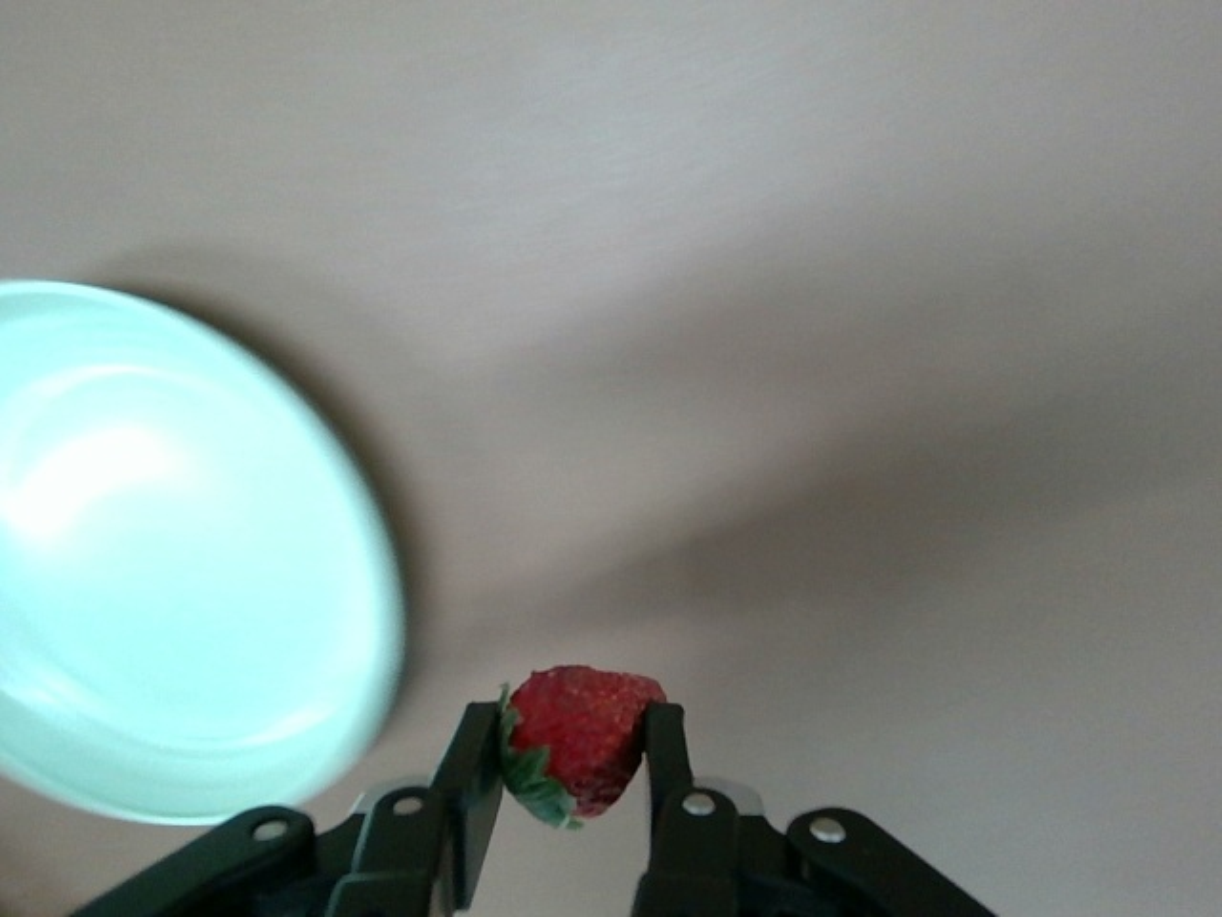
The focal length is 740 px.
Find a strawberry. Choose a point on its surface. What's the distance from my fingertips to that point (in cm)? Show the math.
Where the fingertips would meet: at (570, 746), depth: about 16.4 cm
Strawberry: at (577, 734), depth: about 14.6 cm
Forward = object depth - fingertip depth = 14.6 - 16.4 = -1.8 cm
Right of the fingertips: about 0.3 cm
Down from the fingertips: about -0.9 cm
Total distance = sqrt(forward^2 + right^2 + down^2) = sqrt((-1.8)^2 + 0.3^2 + (-0.9)^2) = 2.0 cm
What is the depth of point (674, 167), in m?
0.209
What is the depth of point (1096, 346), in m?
0.209
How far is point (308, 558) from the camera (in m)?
0.257
